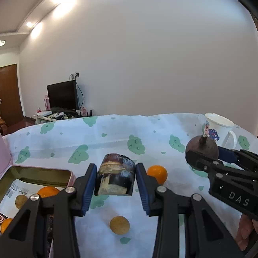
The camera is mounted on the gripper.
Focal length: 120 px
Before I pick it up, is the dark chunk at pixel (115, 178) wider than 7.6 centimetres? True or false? false
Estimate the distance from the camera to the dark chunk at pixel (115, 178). The depth is 10.0 centimetres.
